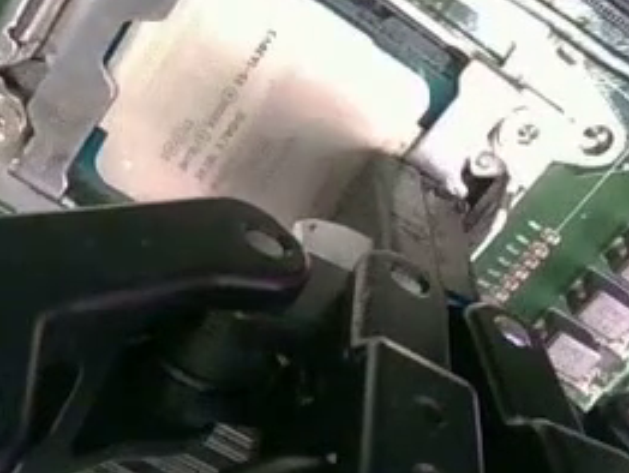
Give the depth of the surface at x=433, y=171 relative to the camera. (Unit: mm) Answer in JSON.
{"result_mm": 158}
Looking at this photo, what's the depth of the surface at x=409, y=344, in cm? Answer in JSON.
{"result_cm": 11.2}
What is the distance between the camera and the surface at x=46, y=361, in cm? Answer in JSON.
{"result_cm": 8.9}
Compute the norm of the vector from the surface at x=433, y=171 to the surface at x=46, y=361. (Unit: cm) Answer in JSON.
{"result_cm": 8.5}
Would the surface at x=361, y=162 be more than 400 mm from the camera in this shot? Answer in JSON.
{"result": false}
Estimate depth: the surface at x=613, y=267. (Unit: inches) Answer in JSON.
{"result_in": 6.5}
